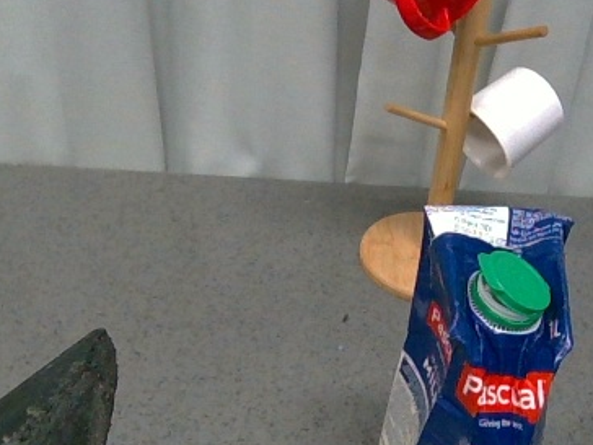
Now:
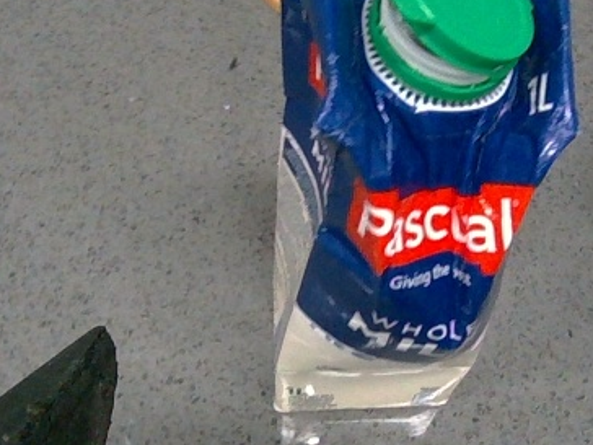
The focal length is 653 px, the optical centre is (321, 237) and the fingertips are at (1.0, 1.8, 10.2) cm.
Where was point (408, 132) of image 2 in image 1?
[490, 342]
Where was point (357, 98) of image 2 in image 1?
[466, 322]
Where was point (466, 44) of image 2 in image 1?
[519, 302]
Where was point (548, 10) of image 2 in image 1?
[557, 290]
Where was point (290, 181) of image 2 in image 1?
[403, 387]
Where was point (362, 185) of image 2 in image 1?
[468, 364]
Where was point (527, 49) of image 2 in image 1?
[547, 306]
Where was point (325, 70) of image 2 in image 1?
[451, 310]
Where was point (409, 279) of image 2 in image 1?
[489, 422]
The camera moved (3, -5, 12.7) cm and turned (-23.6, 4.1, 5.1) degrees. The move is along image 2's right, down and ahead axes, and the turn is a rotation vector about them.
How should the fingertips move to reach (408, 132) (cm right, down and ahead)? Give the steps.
In image 1: (490, 342)
Lens distortion: small
With the camera's turn undone = (490, 342) rotated by (23.6, -4.1, -5.1) degrees = (440, 56)
Parallax in y = 56 - 132 = -76 px
Pixels from centre = 56 - 237 = -181 px
Depth = (focal length · move down - pixels from centre · move ahead) / parallax = (653 · (-5) - (-181) · 12.7) / (-76) = (-3265 - (-2298.7)) / (-76) = -966.3 / (-76) = 12.7 cm
Right of the camera = (x - centre x) · depth / focal length = (408 - 321) · 12.7 / 653 = 1.7 cm
Down from the camera = (y - centre y) · depth / focal length = (132 - 237) · 12.7 / 653 = -2.0 cm
Offset = (right, down, depth) - fingertips = (1.7, -2.0, 12.7) - (1.0, 1.8, 10.2) = (0.7, -3.8, 2.5) cm
Would the fingertips close on that exact spot? no
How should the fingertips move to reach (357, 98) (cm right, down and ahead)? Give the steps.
In image 1: (466, 322)
Lens distortion: small
With the camera's turn undone = (466, 322) rotated by (23.6, -4.1, -5.1) degrees = (416, 37)
Parallax in y = 37 - 98 = -61 px
Pixels from centre = 37 - 237 = -200 px
Depth = (focal length · move down - pixels from centre · move ahead) / parallax = (653 · (-5) - (-200) · 12.7) / (-61) = (-3265 - (-2540)) / (-61) = -725 / (-61) = 11.9 cm
Right of the camera = (x - centre x) · depth / focal length = (357 - 321) · 11.9 / 653 = 0.7 cm
Down from the camera = (y - centre y) · depth / focal length = (98 - 237) · 11.9 / 653 = -2.5 cm
Offset = (right, down, depth) - fingertips = (0.7, -2.5, 11.9) - (1.0, 1.8, 10.2) = (-0.3, -4.3, 1.7) cm
Would the fingertips close on that exact spot? no
